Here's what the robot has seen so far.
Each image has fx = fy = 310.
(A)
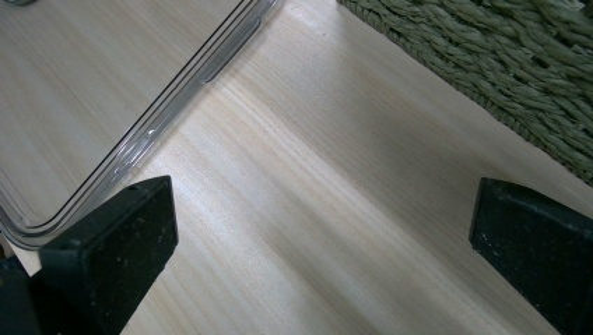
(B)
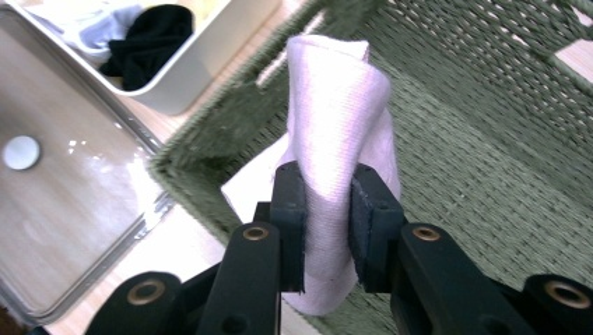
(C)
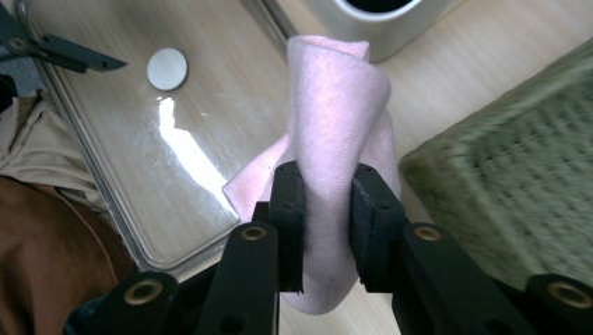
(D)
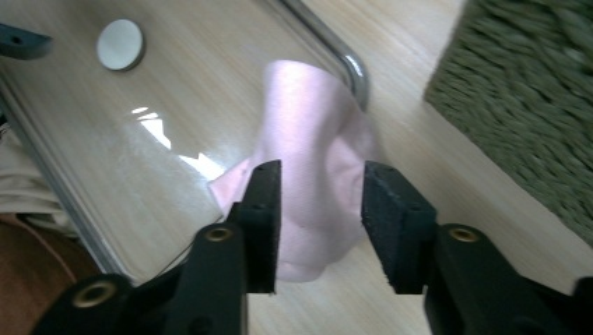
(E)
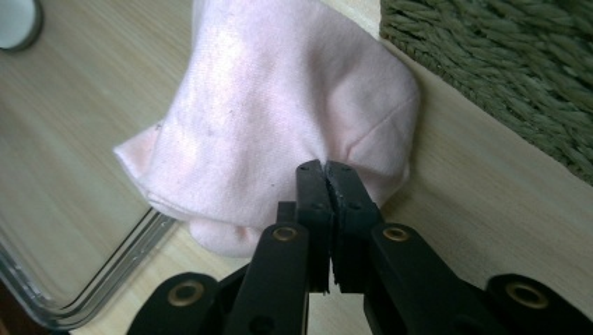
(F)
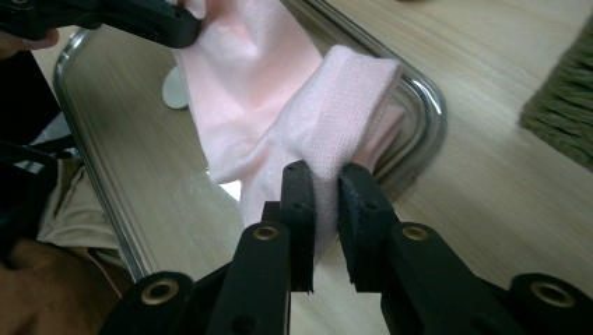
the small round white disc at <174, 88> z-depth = 22 centimetres
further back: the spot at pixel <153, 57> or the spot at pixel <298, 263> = the spot at pixel <153, 57>
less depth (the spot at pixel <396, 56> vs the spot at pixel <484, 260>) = the spot at pixel <484, 260>
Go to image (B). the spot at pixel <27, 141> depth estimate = 31 centimetres
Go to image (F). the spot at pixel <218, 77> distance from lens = 16 centimetres
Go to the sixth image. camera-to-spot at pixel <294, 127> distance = 10 centimetres
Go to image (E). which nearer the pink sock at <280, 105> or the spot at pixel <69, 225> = the pink sock at <280, 105>
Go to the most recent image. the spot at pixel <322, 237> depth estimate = 10 centimetres
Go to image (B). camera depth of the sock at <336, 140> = 9 centimetres
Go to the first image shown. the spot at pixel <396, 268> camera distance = 12 centimetres
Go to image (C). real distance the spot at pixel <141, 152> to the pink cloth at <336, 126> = 21 centimetres
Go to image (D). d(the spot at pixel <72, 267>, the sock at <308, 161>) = 20 centimetres
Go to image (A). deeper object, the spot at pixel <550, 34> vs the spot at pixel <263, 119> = the spot at pixel <263, 119>
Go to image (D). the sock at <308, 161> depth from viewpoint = 14 centimetres
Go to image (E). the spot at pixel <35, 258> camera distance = 16 centimetres
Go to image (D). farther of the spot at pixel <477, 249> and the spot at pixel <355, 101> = the spot at pixel <355, 101>
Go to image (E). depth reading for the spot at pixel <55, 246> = 16 centimetres
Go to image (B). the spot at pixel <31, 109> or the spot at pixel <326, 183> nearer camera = the spot at pixel <326, 183>
